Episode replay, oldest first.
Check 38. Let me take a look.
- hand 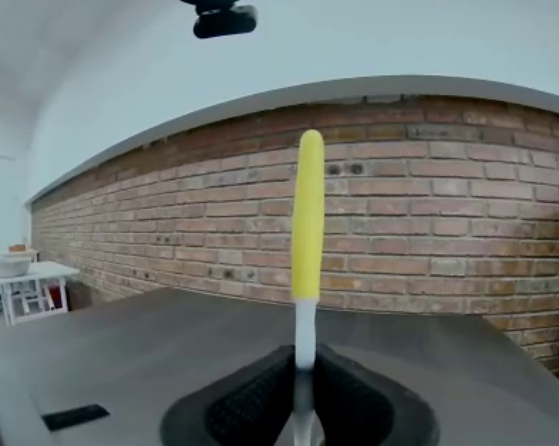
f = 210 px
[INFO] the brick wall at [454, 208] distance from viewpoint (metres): 0.51
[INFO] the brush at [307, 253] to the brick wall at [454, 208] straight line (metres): 0.64
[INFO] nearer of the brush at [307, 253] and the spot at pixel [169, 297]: brush at [307, 253]
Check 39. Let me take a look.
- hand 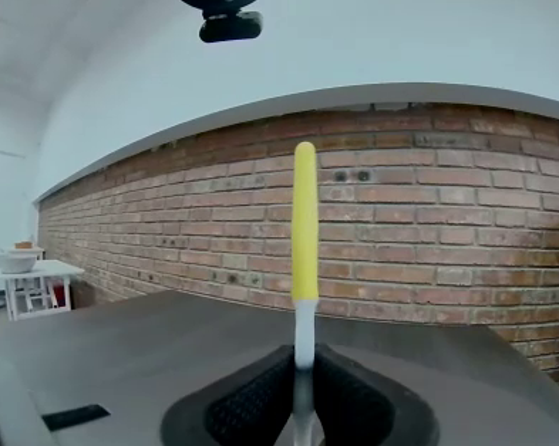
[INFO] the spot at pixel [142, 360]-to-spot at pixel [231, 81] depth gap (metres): 0.33
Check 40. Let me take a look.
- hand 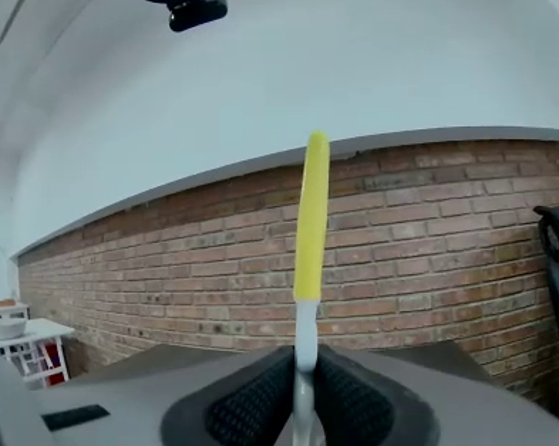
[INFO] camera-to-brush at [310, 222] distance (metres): 0.11
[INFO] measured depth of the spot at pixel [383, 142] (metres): 0.61
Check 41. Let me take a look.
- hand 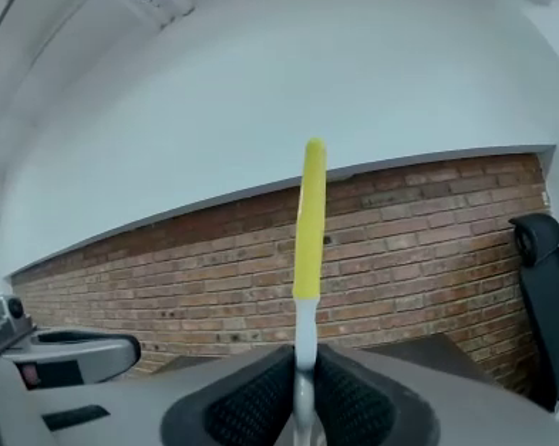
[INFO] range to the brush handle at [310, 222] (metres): 0.11
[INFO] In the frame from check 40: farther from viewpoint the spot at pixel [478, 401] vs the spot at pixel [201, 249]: spot at pixel [201, 249]
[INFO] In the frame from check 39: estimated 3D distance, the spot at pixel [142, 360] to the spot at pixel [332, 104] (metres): 0.82
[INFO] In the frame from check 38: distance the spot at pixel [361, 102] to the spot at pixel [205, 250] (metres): 0.78
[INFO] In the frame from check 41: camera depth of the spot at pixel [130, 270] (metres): 1.08
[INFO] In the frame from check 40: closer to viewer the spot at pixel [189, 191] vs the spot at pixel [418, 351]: spot at pixel [418, 351]
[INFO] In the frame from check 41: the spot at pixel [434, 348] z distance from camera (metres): 0.55
